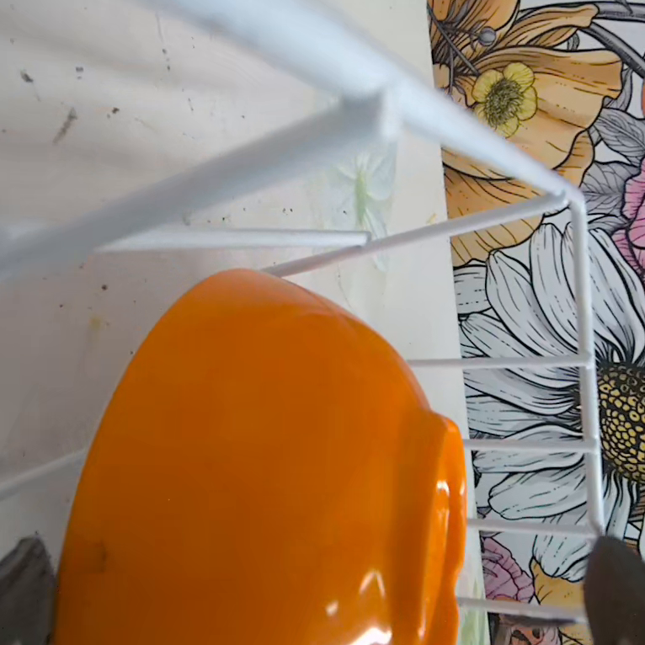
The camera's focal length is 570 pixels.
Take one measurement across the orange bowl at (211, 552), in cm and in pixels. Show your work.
Actual size ~ 6.4 cm
Edge pixels: (70, 515), (464, 546)
Size in pixels = sqrt((464 - 70)**2 + (546 - 515)**2) = 395 px
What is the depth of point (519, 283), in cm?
52.6
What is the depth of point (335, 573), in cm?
8.2
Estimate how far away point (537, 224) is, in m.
0.511
